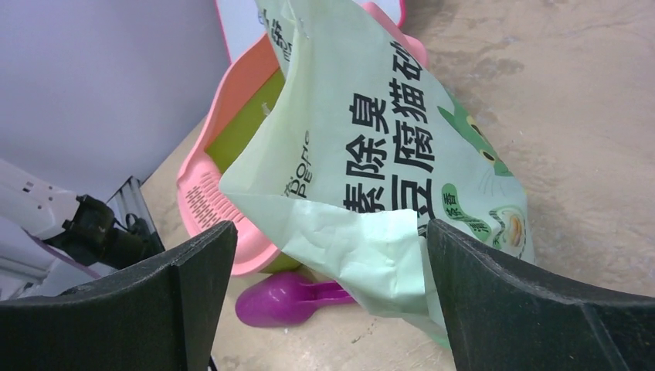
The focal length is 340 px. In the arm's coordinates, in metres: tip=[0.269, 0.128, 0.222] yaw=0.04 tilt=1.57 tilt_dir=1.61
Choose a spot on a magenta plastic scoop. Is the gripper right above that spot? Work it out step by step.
Magenta plastic scoop: pixel (278, 303)
Where the gripper would land: (453, 338)
Offset right in the image ≈ -0.167 m
Offset up in the image ≈ 0.051 m
Image right, in the arm's axes = (cos(yaw), sin(yaw)) = (cos(0.04), sin(0.04)) = (0.999, 0.040)
Image up, in the arm's axes = (-sin(yaw), cos(yaw)) = (-0.040, 0.999)
Move = offset right * image right + offset up * image up = -0.167 * (0.999, 0.040) + 0.051 * (-0.040, 0.999) = (-0.169, 0.044) m
New position = tip + move = (0.269, 0.128) + (-0.169, 0.044) = (0.100, 0.172) m
Length of the move = sqrt((-0.169)^2 + 0.044^2) = 0.175 m
Lined up (within 0.02 m)? 0.175 >= 0.02, so no
